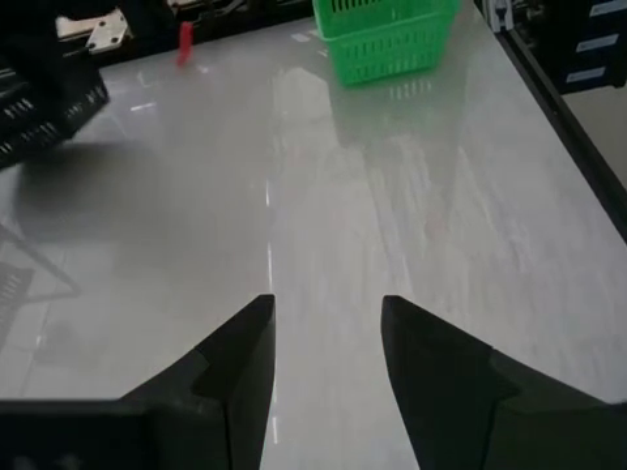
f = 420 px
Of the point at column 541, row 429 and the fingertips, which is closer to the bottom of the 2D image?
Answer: The point at column 541, row 429.
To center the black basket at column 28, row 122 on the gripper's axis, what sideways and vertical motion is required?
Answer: 234 mm to the left, then 28 mm up.
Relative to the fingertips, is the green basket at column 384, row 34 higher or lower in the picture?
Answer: Higher.
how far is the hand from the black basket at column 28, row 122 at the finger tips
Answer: About 359 mm.
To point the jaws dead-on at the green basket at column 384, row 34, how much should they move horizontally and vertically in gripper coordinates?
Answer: 64 mm to the right, then 95 mm up.
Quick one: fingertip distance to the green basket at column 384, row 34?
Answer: About 301 mm.
